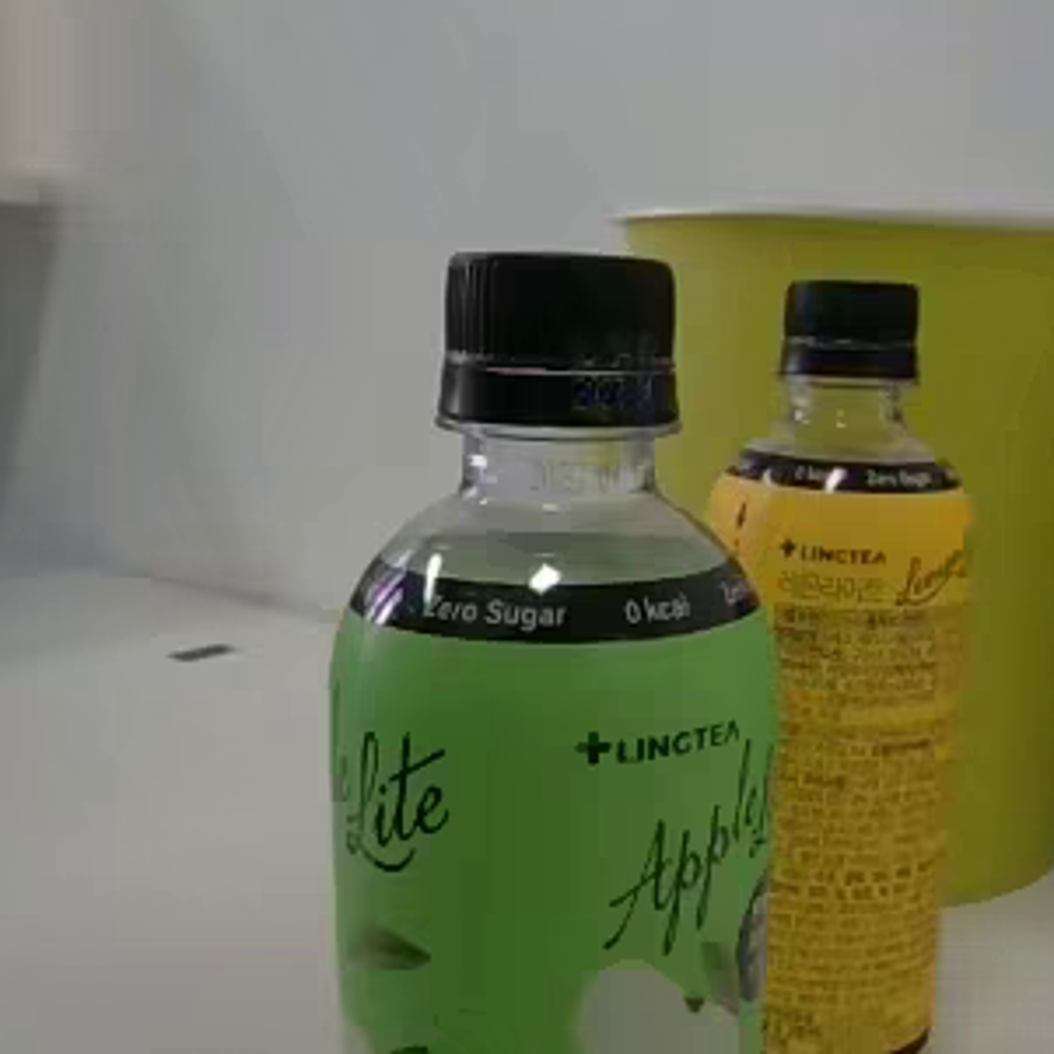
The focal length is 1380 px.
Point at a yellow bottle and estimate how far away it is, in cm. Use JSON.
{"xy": [845, 779], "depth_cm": 31.0}
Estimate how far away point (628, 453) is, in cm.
18.0
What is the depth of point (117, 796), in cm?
56.5
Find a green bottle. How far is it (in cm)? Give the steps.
Pixel: (551, 971)
Endpoints: (337, 955), (761, 955)
Apparent span = 761 − 337 = 424 px
Physical span ≈ 5.9 cm
Depth = focal length × physical span / apparent span = 1380 × 5.9 / 424 = 19.2 cm
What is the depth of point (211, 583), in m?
0.925
